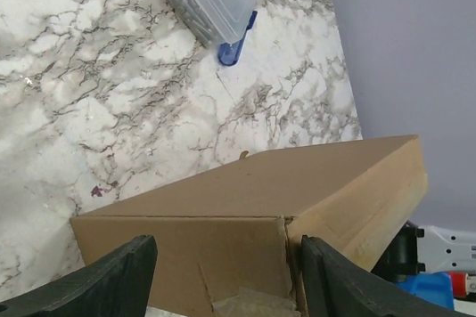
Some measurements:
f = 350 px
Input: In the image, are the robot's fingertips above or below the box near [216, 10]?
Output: The robot's fingertips appear below the box near [216, 10] in the image.
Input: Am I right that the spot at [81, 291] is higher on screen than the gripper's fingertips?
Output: No.
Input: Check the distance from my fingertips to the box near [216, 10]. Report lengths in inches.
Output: approx 10.6 inches
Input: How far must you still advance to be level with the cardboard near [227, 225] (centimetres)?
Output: About 1.0 centimetres along the axis.
